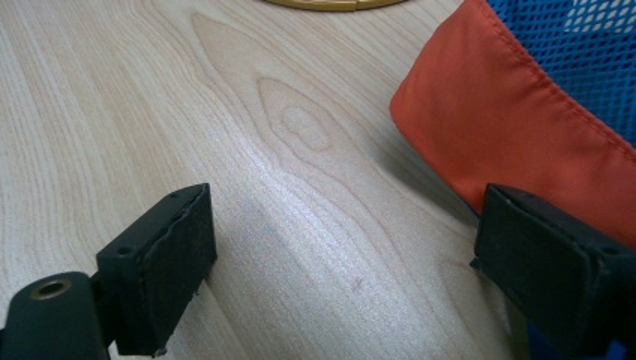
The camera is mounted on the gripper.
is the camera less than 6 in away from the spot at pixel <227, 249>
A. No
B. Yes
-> B
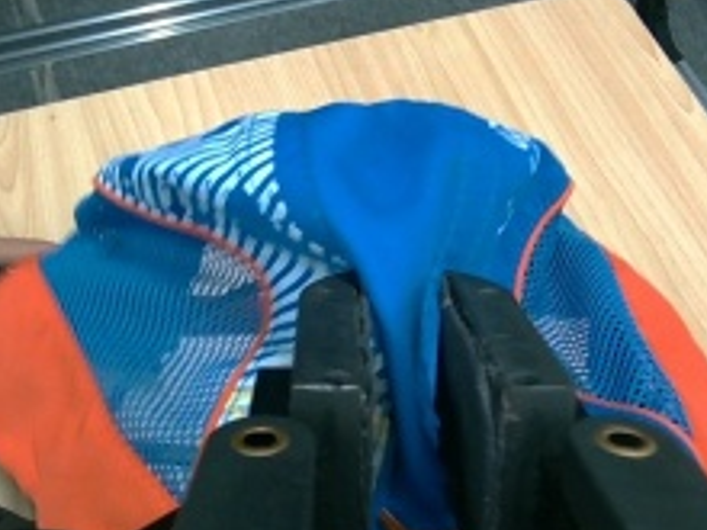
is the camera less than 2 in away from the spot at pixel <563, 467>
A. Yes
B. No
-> B
